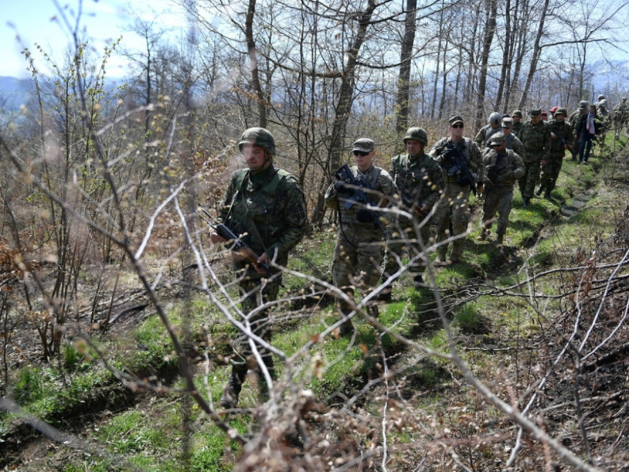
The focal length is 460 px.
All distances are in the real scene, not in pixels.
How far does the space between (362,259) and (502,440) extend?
253 centimetres

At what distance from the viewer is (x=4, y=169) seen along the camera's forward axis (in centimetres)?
626

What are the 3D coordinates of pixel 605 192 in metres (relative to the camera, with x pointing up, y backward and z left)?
(1.02, -10.55, -6.88)

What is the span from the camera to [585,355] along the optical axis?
376 centimetres

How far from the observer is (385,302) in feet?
20.8

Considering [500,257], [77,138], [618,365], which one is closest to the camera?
[618,365]

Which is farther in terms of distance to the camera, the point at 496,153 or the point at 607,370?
the point at 496,153

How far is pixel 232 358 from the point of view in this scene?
4889mm

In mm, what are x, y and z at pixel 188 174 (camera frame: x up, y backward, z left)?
(792, -5882, 1607)

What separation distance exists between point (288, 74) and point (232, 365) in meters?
5.78

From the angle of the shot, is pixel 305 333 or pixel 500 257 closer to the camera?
pixel 305 333

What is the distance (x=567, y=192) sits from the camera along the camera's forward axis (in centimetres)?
1158

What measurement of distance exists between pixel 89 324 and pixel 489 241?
6697 millimetres

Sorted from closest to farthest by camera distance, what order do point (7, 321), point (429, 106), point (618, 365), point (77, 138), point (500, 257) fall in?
point (618, 365)
point (7, 321)
point (77, 138)
point (500, 257)
point (429, 106)

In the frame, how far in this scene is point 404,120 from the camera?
404 inches

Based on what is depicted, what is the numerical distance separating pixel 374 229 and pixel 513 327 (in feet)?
6.41

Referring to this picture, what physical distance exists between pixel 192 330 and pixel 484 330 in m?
3.57

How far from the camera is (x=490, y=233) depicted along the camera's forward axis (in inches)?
333

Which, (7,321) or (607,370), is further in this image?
(7,321)

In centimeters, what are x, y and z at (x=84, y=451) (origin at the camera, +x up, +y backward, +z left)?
(-201, -432, 214)

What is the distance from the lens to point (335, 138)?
8812mm

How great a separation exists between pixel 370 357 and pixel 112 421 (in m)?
2.78

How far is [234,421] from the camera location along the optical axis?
4.29 meters
